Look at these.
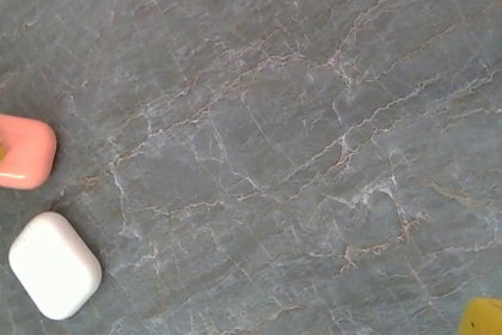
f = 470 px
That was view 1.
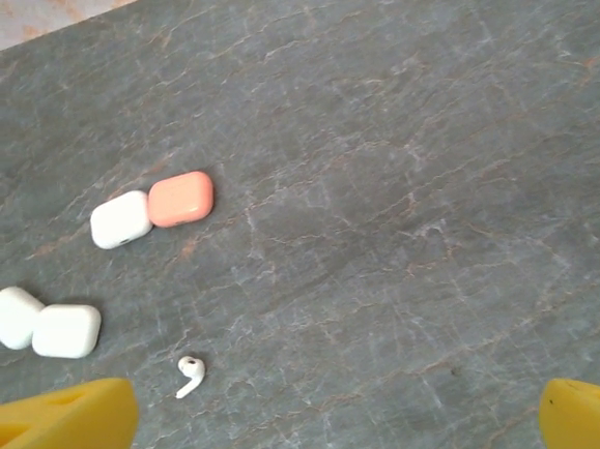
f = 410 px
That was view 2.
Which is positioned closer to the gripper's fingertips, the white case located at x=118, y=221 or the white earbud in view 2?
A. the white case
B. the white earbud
B
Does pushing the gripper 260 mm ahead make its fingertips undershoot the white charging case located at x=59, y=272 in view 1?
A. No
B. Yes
A
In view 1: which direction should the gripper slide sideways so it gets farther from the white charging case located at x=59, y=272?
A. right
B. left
A
